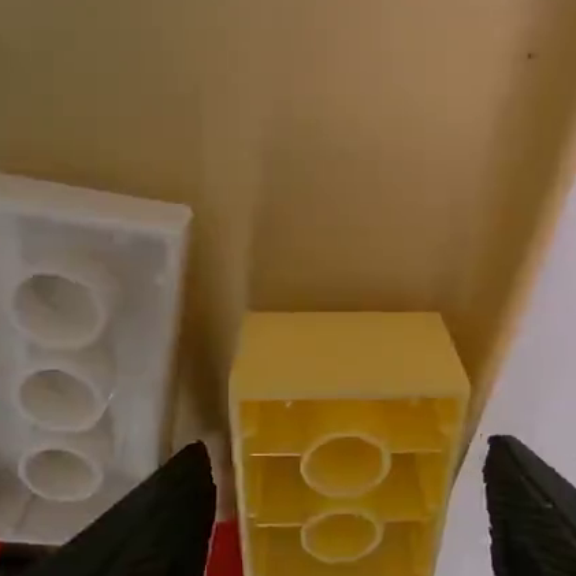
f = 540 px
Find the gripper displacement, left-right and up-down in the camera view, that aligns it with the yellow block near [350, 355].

0.0 centimeters to the left, then 2.9 centimeters up

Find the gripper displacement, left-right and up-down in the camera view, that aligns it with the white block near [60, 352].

4.4 centimeters to the left, then 2.7 centimeters up

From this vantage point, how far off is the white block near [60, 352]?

8.0 centimeters

